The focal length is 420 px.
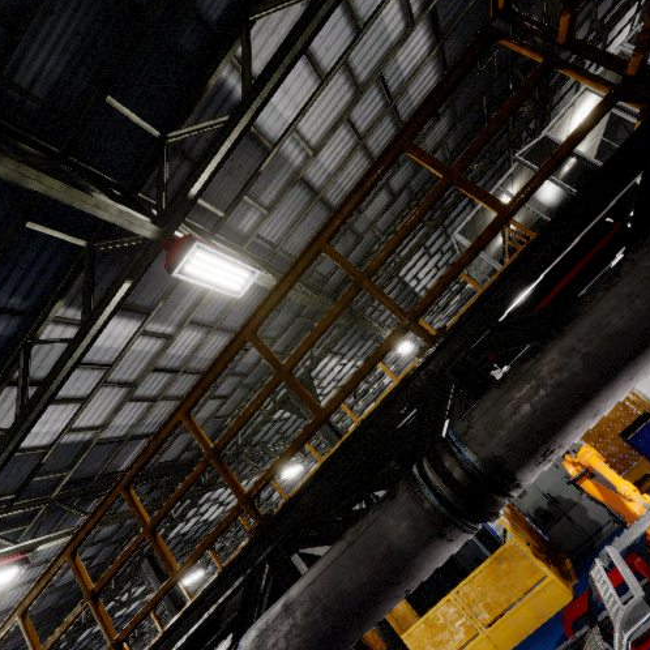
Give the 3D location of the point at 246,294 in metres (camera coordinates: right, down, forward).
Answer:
(-1.87, -0.72, 9.85)

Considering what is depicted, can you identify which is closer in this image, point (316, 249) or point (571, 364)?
point (571, 364)

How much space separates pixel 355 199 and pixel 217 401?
1034cm

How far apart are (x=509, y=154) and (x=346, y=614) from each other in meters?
15.9

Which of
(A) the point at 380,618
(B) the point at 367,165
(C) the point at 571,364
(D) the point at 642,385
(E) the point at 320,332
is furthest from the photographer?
(B) the point at 367,165

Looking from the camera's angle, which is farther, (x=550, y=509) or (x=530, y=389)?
(x=550, y=509)

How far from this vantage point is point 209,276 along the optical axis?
6220mm

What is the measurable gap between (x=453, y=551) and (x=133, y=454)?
11.0 meters

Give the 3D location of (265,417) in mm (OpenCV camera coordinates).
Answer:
(-1905, 2925, 13193)

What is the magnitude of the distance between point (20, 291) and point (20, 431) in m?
2.09

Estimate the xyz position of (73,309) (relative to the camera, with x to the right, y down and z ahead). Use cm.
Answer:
(-415, -25, 685)

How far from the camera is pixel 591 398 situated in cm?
208

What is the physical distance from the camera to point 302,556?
3.37 m

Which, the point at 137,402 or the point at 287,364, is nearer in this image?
the point at 287,364

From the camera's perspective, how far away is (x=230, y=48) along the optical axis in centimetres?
560

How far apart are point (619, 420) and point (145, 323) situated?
11.2 m

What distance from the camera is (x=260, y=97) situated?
5.20m

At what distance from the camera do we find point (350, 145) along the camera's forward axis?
8.83m

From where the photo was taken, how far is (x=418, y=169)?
11.2 meters

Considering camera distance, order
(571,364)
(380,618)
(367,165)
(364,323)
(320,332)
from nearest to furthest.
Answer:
(571,364) → (380,618) → (320,332) → (367,165) → (364,323)

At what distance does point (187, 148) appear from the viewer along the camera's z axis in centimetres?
632

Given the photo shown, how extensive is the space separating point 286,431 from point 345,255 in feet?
33.8

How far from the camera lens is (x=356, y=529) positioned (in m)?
2.53
